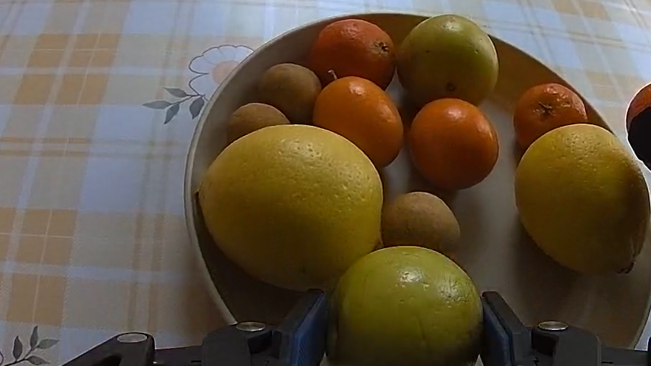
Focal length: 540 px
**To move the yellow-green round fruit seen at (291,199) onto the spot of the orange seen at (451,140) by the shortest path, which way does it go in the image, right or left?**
Right.

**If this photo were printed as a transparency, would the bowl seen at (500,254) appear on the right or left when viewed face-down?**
Left.

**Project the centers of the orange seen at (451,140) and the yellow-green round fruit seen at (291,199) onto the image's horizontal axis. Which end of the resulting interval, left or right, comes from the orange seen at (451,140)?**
Right.

